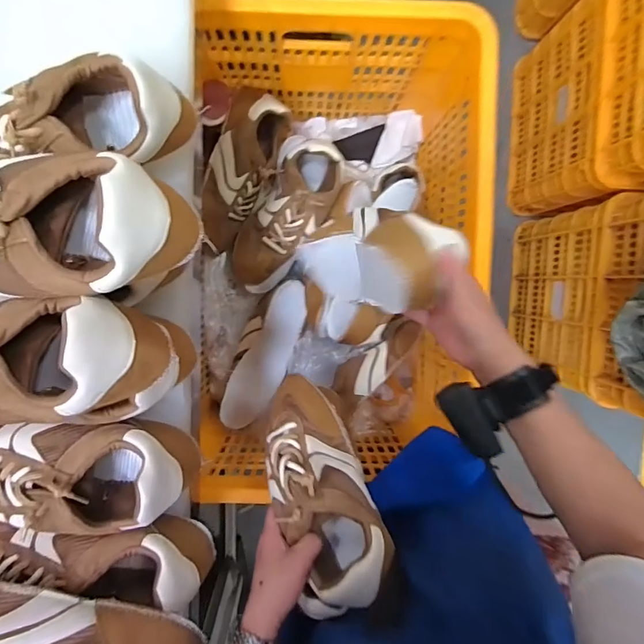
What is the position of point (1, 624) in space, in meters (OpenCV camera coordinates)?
(-0.250, 0.235, 0.343)

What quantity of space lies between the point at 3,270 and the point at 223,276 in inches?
18.15

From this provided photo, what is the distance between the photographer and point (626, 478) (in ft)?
1.118

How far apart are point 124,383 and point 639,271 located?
0.837 metres

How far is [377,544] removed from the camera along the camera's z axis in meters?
0.421

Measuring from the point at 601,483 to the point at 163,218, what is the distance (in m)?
0.379

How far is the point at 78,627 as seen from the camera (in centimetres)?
34.2

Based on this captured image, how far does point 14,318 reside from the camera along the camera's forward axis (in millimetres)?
313

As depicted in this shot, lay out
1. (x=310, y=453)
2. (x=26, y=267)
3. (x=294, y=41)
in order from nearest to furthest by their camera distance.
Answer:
(x=26, y=267) < (x=310, y=453) < (x=294, y=41)

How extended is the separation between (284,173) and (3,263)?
470 millimetres

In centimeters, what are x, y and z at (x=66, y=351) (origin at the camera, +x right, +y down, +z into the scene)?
(-15.9, 1.8, 27.4)

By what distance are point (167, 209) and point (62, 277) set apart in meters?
0.084

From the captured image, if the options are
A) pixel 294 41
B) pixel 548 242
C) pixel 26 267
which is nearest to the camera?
pixel 26 267

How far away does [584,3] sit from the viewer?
0.898 m

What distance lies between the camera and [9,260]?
0.972ft

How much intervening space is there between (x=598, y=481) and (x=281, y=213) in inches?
20.94

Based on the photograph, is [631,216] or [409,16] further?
[631,216]

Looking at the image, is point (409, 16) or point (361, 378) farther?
point (361, 378)

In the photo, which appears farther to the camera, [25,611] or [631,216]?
[631,216]

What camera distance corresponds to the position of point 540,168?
105.7cm

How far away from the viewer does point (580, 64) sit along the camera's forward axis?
2.959ft

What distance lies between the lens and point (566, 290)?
3.232ft

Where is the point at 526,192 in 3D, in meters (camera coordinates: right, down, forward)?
(0.520, -0.331, 1.122)
